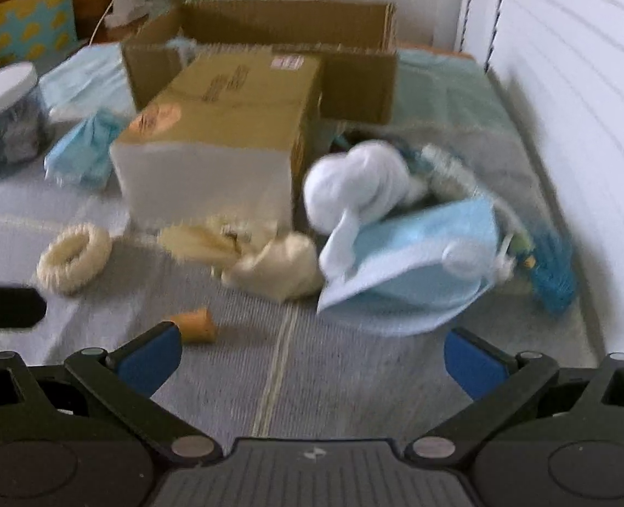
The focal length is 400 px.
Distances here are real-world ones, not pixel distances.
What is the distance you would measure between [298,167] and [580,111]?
0.202 meters

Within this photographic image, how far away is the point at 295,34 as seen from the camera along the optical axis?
0.377 m

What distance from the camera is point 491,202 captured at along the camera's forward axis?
0.566ft

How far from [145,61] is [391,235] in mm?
247

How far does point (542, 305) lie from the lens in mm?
185

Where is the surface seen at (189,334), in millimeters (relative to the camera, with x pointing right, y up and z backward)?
(-53, -36, -172)

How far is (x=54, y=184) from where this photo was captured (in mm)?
263

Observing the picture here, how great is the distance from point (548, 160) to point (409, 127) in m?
0.118

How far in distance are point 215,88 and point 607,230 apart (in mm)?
244

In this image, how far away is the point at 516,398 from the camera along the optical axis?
70 mm

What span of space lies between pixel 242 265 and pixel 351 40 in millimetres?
301

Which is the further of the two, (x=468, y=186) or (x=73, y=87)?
(x=73, y=87)

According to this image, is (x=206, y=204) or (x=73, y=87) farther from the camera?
(x=73, y=87)

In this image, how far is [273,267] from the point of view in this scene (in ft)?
0.585

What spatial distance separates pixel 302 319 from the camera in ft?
0.608

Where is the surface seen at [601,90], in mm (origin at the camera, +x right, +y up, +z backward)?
(184, 101, -197)

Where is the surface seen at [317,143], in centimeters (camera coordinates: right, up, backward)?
(0.4, 7.8, -28.3)

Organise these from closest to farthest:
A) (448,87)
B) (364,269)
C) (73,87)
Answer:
(364,269) < (448,87) < (73,87)

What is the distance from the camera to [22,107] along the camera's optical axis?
0.859 ft

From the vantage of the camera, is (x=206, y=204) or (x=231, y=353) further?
(x=206, y=204)

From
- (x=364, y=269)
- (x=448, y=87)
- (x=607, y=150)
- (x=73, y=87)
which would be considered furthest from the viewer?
(x=73, y=87)

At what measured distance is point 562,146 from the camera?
258 millimetres

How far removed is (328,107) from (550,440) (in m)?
0.286
